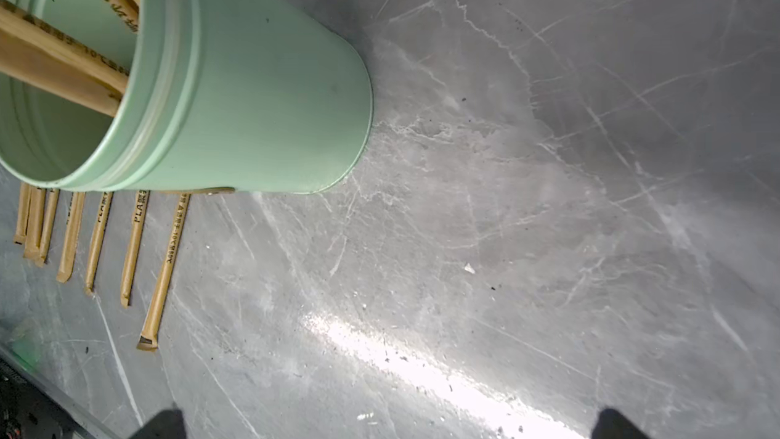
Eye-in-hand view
What horizontal direction in the frame should the laid straw at (149, 338) be shifted so that it lines up with the gripper? right
Would the gripper fingertips be able to reach the container at (247, 100) by moving at most 5 centimetres in a straight line? no
depth check: moving the laid straw at (149, 338) to the container at (247, 100), does it go closer to the camera or farther from it? closer
Taking the container at (247, 100) as the starting point, is the laid straw at (149, 338) up or down in the frame? down
